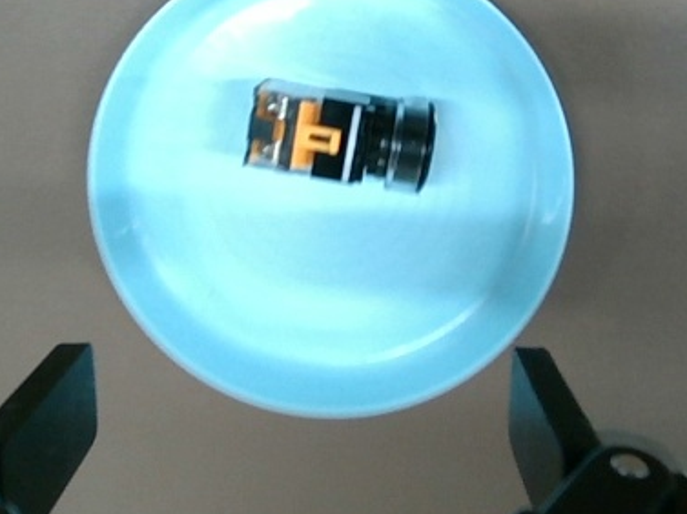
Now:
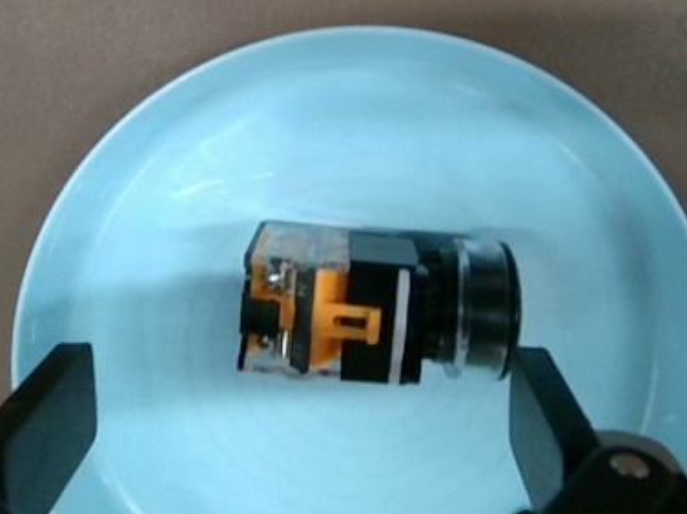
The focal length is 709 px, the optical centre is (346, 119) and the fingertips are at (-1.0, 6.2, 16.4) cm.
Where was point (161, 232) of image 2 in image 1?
[197, 80]
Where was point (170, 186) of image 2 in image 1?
[206, 49]
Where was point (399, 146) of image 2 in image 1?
[368, 33]
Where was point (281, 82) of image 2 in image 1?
out of view
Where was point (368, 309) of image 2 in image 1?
[332, 130]
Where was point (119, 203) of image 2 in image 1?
[168, 57]
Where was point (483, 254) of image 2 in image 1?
[414, 107]
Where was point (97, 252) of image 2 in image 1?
[151, 89]
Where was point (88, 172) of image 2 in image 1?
[150, 32]
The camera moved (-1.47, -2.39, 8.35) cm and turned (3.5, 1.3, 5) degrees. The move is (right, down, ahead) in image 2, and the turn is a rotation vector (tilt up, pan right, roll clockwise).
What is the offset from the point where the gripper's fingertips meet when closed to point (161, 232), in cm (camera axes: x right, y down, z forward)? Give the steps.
Match in image 1: (197, 80)
Lens distortion: small
With the camera's turn undone = (197, 80) rotated by (-3.5, -1.3, -5) degrees = (179, 137)
Disparity in y = 137 - 232 = -95 px
Pixels from centre = 137 - 119 = 18 px
Depth = (focal length * move down - pixels from centre * move ahead) / disparity = (709 * (-2.39) - 18 * 8.35) / (-95) = (-1694.51 - 150.3) / (-95) = -1844.81 / (-95) = 19.4 cm
Right of the camera = (x - centre x) * depth / focal length = (161 - 346) * 19.4 / 709 = -5.1 cm
Down from the camera = (y - centre y) * depth / focal length = (232 - 119) * 19.4 / 709 = 3.1 cm
From the fingertips = (right, down, depth) - fingertips = (-5.1, 3.1, 19.4) - (-1.0, 6.2, 16.4) = (-4.1, -3.1, 3.0) cm
Between the fingers? no
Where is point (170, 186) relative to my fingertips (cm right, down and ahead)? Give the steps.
Match in image 1: (206, 49)
Lens distortion: small
With the camera's turn undone = (206, 49) rotated by (-3.5, -1.3, -5) degrees = (186, 105)
Disparity in y = 105 - 186 = -81 px
Pixels from centre = 105 - 119 = -14 px
Depth = (focal length * move down - pixels from centre * move ahead) / disparity = (709 * (-2.39) - (-14) * 8.35) / (-81) = (-1694.51 - (-116.9)) / (-81) = -1577.61 / (-81) = 19.5 cm
Right of the camera = (x - centre x) * depth / focal length = (170 - 346) * 19.5 / 709 = -4.8 cm
Down from the camera = (y - centre y) * depth / focal length = (186 - 119) * 19.5 / 709 = 1.8 cm
From the fingertips = (right, down, depth) - fingertips = (-4.8, 1.8, 19.5) - (-1.0, 6.2, 16.4) = (-3.8, -4.4, 3.1) cm
Between the fingers? no
